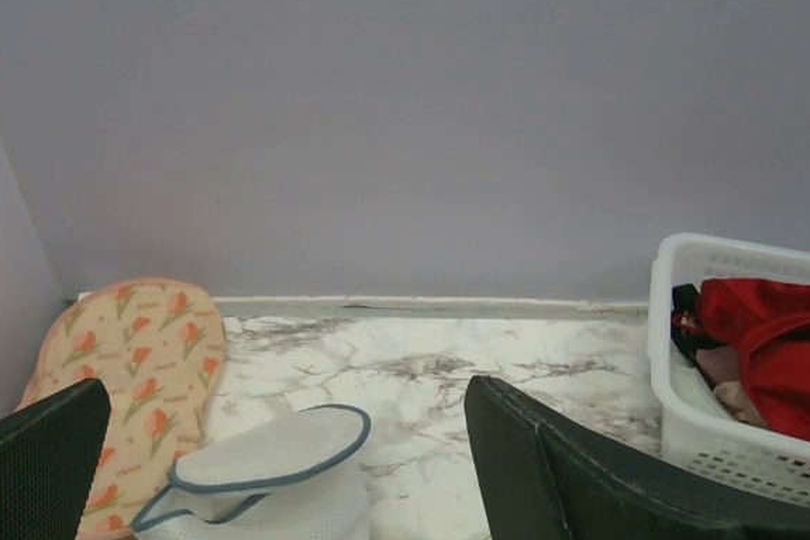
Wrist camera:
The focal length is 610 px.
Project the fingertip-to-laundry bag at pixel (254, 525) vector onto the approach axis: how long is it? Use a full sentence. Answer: Depth-wise, along the approach, the laundry bag at pixel (254, 525) lies in front of the fingers by 0.081 m.
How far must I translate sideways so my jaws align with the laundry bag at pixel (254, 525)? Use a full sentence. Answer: Measured left/right from the fingertips, the laundry bag at pixel (254, 525) sits 0.035 m to the left.
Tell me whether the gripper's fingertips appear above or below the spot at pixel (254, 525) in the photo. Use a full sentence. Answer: The gripper's fingertips appear above the spot at pixel (254, 525) in the photo.
